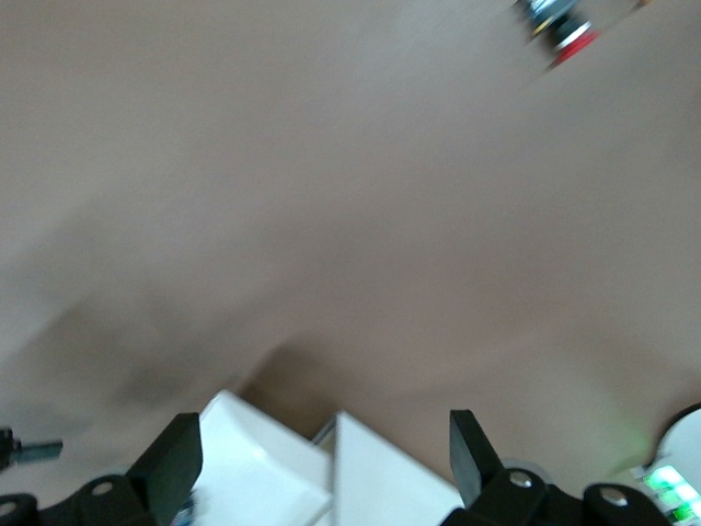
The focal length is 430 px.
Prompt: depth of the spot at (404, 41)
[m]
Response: I'd say 0.434 m.

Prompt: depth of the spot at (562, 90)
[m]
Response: I'd say 0.448 m.

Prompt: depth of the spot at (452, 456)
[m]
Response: I'd say 0.144 m.

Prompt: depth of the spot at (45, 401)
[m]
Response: I'd say 0.547 m.

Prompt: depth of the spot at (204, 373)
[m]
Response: I'd say 0.542 m.

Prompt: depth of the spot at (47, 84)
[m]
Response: I'd say 0.444 m.

